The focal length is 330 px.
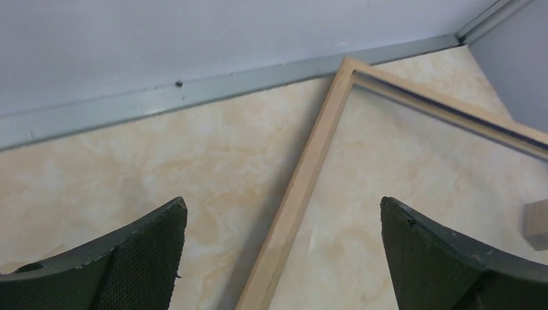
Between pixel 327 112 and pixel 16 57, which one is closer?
pixel 16 57

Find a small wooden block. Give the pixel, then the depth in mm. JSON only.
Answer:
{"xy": [544, 223], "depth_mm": 400}

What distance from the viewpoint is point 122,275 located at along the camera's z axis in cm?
8.9

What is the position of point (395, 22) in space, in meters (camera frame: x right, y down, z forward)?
(0.152, -0.166, 0.412)

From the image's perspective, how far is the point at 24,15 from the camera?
0.167 metres

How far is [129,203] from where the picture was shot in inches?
8.70

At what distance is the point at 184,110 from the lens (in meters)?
0.265

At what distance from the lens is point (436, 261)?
9.2cm

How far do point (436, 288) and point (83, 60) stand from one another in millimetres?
230

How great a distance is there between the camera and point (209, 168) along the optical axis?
25.6 centimetres

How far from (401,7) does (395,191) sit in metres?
0.214

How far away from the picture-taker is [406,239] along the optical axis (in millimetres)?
114

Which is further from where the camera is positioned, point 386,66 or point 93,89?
point 386,66

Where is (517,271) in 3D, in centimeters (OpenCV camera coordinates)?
(5.0, 2.4, 6.5)

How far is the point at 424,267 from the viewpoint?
10.0 centimetres

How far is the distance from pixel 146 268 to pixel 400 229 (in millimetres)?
89

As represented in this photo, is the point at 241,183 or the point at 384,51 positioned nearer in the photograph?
the point at 241,183

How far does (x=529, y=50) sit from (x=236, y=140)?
0.557 metres
